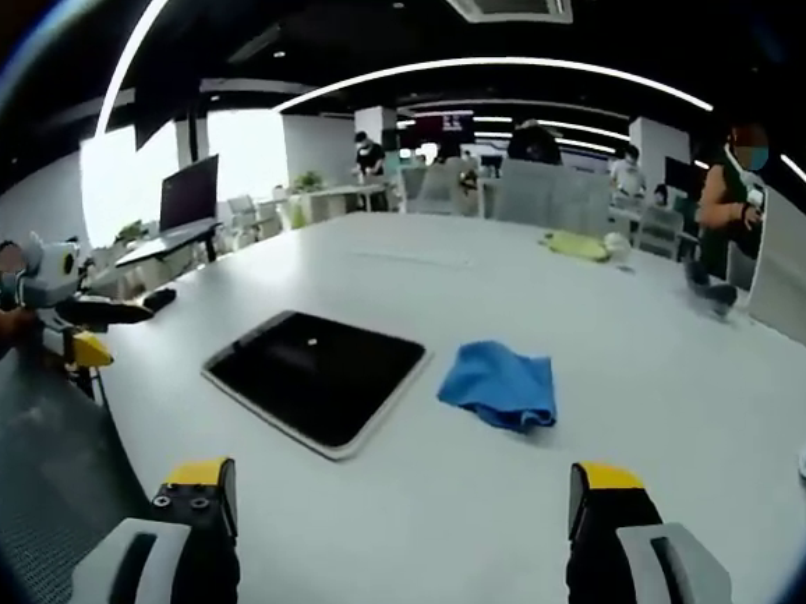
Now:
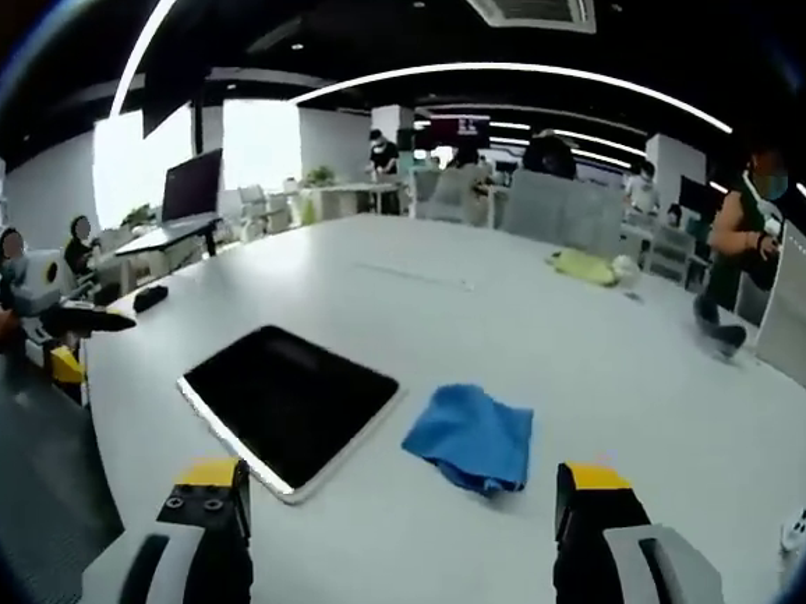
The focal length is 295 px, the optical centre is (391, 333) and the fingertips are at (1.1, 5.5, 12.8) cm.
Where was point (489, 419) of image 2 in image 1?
[513, 368]
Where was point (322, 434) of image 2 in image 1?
[359, 396]
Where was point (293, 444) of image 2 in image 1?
[331, 409]
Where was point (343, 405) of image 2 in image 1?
[372, 373]
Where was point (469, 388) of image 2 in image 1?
[489, 344]
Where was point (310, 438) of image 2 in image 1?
[347, 401]
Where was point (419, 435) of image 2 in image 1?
[451, 386]
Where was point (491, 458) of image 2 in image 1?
[522, 397]
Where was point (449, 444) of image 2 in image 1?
[481, 390]
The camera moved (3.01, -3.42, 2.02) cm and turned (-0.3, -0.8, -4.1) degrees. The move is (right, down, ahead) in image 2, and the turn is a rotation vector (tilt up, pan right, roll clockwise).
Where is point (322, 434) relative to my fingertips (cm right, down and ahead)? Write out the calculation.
In image 1: (359, 396)
Lens distortion: too large to triangulate
Estimated depth ≈ 23.7 cm
Right of the camera ≈ -5.9 cm
Down from the camera ≈ 8.7 cm
From the fingertips = (right, down, depth) − fingertips = (-5.9, 8.7, 23.7) − (1.1, 5.5, 12.8) = (-7.0, 3.2, 10.9) cm
Would the fingertips close on that exact spot? no
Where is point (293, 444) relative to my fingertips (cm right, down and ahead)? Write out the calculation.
In image 1: (331, 409)
Lens distortion: too large to triangulate
Estimated depth ≈ 22.5 cm
Right of the camera ≈ -8.2 cm
Down from the camera ≈ 9.3 cm
From the fingertips = (right, down, depth) − fingertips = (-8.2, 9.3, 22.5) − (1.1, 5.5, 12.8) = (-9.3, 3.8, 9.7) cm
Would the fingertips close on that exact spot? no
